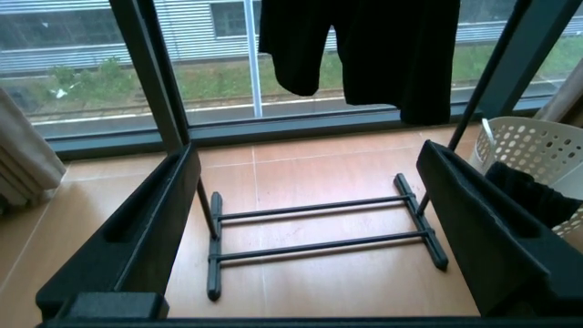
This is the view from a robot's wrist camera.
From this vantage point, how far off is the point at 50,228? The point at 50,228 sits about 1.19 m away.
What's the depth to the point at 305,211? Estimated at 1.23 m.
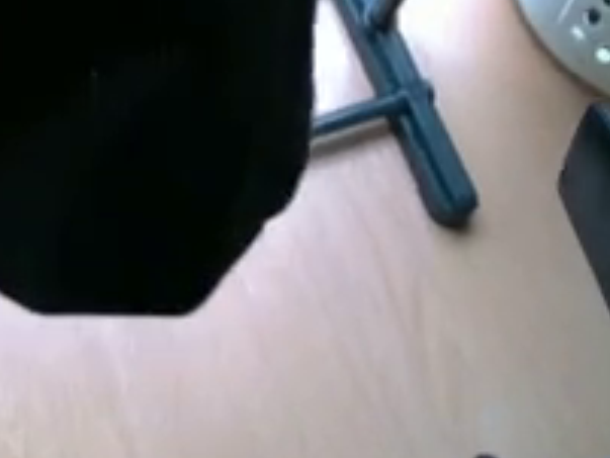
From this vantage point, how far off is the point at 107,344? The point at 107,344 sits about 0.94 m away.
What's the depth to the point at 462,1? Estimated at 1.13 m.
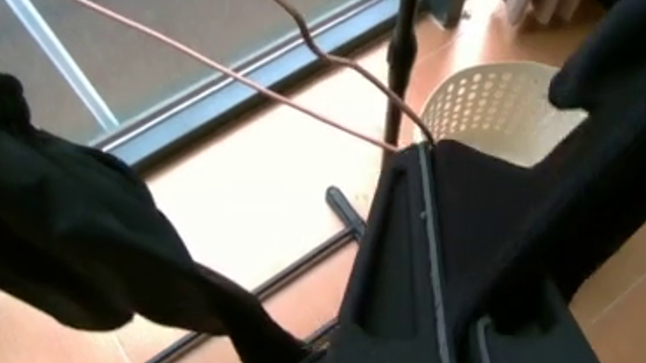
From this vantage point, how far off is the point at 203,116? The point at 203,116 sits about 1.56 m away.
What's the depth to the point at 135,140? Estimated at 1.53 m.
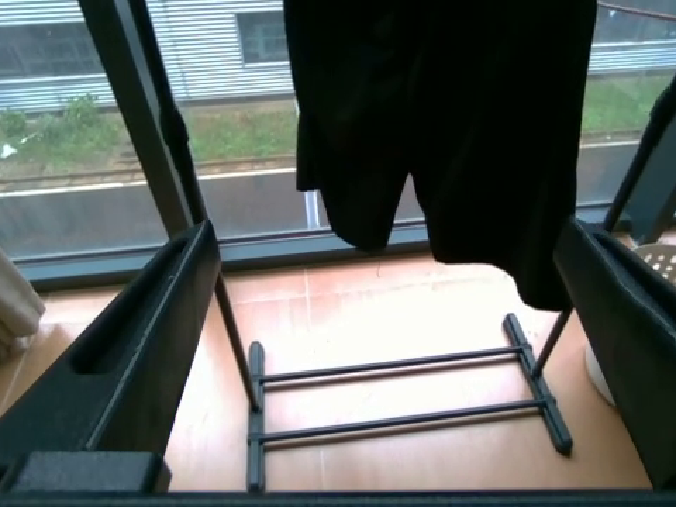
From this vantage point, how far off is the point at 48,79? The point at 48,79 sits about 1.10 m away.
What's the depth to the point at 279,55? Estimated at 1.17 m.
